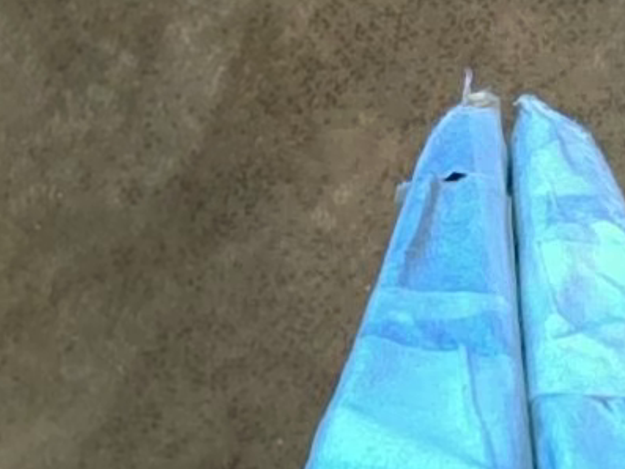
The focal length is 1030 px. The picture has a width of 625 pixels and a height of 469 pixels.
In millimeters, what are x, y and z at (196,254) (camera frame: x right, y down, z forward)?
(-64, 11, 581)

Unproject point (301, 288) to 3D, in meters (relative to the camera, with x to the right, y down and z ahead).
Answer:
(-0.005, 0.030, 0.579)

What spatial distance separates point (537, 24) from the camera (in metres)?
0.555

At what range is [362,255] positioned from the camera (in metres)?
0.573

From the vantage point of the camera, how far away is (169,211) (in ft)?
1.902

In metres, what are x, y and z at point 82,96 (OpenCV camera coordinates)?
(-0.126, -0.076, 0.576)

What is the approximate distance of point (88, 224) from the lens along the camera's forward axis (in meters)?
0.583

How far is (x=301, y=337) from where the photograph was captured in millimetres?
582

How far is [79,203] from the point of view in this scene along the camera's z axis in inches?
22.93

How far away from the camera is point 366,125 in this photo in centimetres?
56.7

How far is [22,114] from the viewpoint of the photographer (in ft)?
1.900

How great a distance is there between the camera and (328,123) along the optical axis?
22.38 inches
